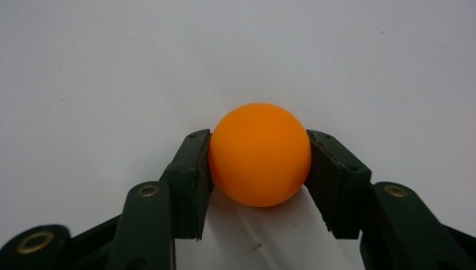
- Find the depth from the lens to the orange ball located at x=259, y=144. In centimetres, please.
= 7.0
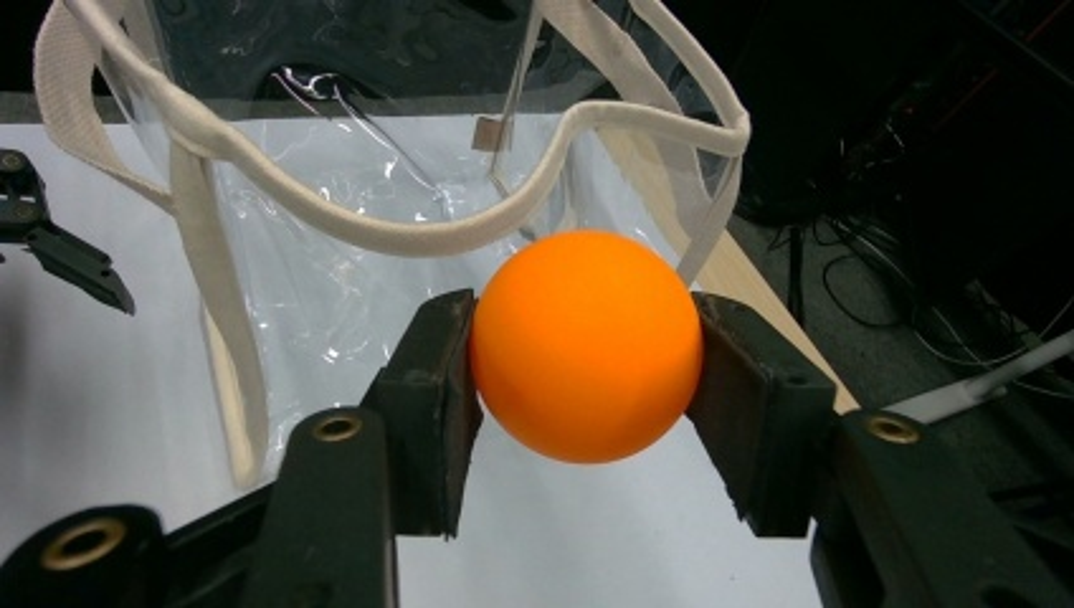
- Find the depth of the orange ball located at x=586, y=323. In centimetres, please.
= 8.5
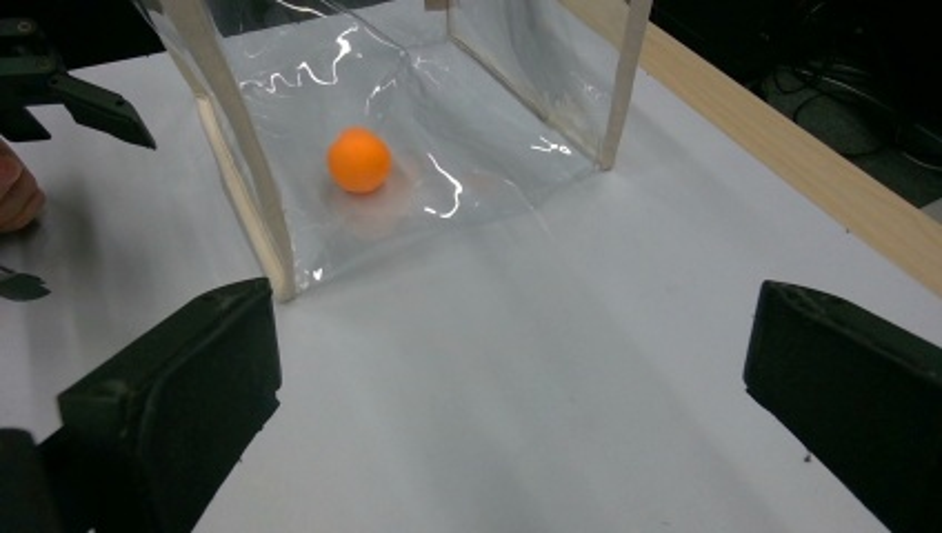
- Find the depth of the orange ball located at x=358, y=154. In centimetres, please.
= 30.2
